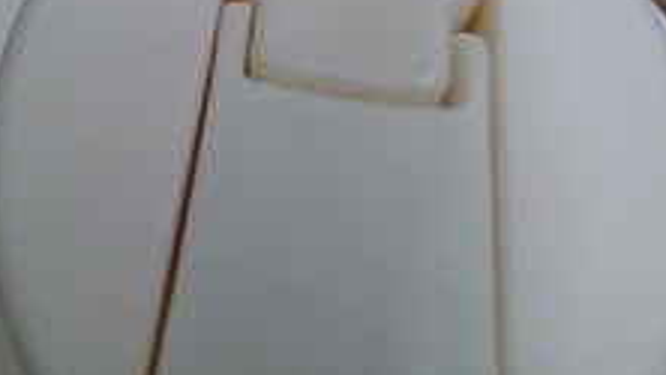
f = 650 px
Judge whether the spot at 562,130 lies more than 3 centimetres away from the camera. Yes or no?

yes

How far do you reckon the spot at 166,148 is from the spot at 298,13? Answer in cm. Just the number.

1.9

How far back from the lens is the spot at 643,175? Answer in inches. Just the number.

2.6

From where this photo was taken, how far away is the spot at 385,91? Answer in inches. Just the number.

2.5

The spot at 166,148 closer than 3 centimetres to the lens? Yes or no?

no

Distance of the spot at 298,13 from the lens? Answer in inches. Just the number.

2.6

